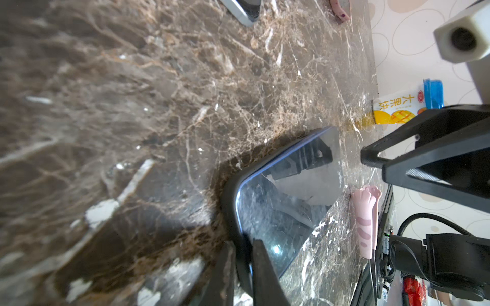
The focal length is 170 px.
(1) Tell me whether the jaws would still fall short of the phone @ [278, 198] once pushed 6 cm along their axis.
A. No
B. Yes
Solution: A
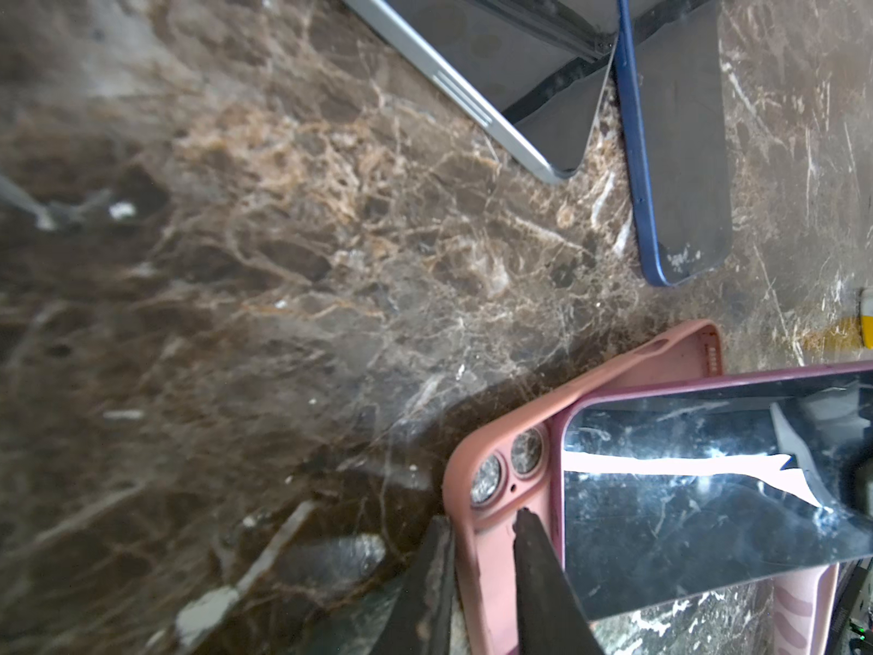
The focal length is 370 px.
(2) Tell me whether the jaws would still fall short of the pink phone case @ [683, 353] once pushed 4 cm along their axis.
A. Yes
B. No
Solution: A
